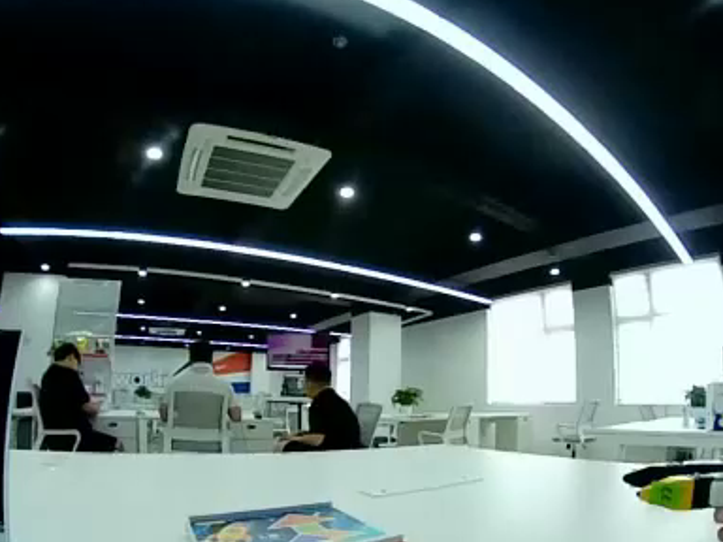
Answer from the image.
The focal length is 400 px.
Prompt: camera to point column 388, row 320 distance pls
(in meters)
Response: 4.719 m

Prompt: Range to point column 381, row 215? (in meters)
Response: 3.290 m

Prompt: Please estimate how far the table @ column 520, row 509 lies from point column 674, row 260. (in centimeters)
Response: 364.4 cm

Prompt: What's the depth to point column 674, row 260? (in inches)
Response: 112.7 in

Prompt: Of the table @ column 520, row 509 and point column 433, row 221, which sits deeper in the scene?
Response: Point column 433, row 221

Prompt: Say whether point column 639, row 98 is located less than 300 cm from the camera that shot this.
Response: Yep

